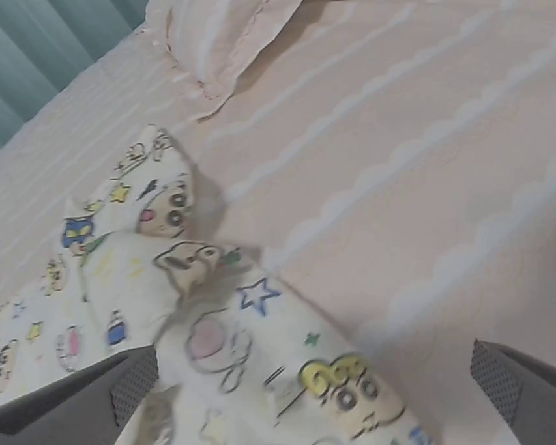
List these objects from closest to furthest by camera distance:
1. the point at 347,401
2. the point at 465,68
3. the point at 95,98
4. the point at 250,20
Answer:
1. the point at 347,401
2. the point at 465,68
3. the point at 250,20
4. the point at 95,98

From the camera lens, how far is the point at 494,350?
0.08 meters

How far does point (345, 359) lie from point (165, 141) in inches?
11.36

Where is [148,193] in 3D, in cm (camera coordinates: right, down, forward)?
(-12.0, -2.5, 30.2)

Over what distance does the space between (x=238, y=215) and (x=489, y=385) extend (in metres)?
0.20

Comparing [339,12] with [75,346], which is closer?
[75,346]

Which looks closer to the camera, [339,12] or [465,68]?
[465,68]

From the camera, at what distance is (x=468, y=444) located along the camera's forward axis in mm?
114

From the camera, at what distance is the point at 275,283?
19.6 centimetres

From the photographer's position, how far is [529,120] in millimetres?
176

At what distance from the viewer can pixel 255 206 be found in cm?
24.6

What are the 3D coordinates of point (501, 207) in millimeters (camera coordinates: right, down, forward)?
(121, -6, 160)

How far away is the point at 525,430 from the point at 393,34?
0.33m

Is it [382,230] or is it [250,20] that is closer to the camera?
[382,230]

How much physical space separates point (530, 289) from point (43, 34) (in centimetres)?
160.2

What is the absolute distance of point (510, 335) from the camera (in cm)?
12.9

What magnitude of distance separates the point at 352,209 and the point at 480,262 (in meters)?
0.08

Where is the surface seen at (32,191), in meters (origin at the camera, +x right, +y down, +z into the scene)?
(-0.428, -0.045, 0.517)

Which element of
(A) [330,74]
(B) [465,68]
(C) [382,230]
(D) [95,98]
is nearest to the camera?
(C) [382,230]

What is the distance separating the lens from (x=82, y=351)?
0.23 m

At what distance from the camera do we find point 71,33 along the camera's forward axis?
3.670 feet

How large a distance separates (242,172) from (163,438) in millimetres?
196

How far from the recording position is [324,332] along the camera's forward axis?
16.4 centimetres
